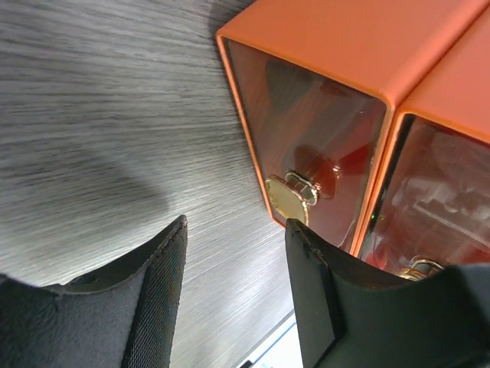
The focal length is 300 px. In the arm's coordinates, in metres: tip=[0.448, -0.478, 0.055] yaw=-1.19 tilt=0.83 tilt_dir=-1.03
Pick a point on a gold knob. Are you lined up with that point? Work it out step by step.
Gold knob: pixel (292, 195)
Spot straight below the gripper: (197, 192)
Offset right in the image ≈ 0.022 m
Offset up in the image ≈ 0.014 m
Image right, in the arm's axes = (cos(yaw), sin(yaw)) = (cos(-1.19), sin(-1.19)) = (0.372, -0.928)
Image up, in the arm's axes = (-sin(yaw), cos(yaw)) = (0.928, 0.372)
Move = offset right × image right + offset up × image up = 0.022 × (0.372, -0.928) + 0.014 × (0.928, 0.372) = (0.021, -0.015) m
New position = tip + move = (0.448, -0.478) + (0.021, -0.015) = (0.469, -0.493) m
Length of the move = √(0.021² + (-0.015)²) = 0.026 m
Lined up (within 0.02 m)? 0.026 ≥ 0.02, so no
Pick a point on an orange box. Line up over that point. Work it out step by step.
Orange box: pixel (322, 70)
Spot straight below the gripper: (197, 192)
Offset right in the image ≈ 0.010 m
Offset up in the image ≈ 0.081 m
Image right, in the arm's axes = (cos(yaw), sin(yaw)) = (cos(-1.19), sin(-1.19)) = (0.372, -0.928)
Image up, in the arm's axes = (-sin(yaw), cos(yaw)) = (0.928, 0.372)
Move = offset right × image right + offset up × image up = 0.010 × (0.372, -0.928) + 0.081 × (0.928, 0.372) = (0.079, 0.021) m
New position = tip + move = (0.448, -0.478) + (0.079, 0.021) = (0.527, -0.457) m
Length of the move = √(0.079² + 0.021²) = 0.082 m
Lined up already (within 0.02 m)? 0.082 ≥ 0.02, so no
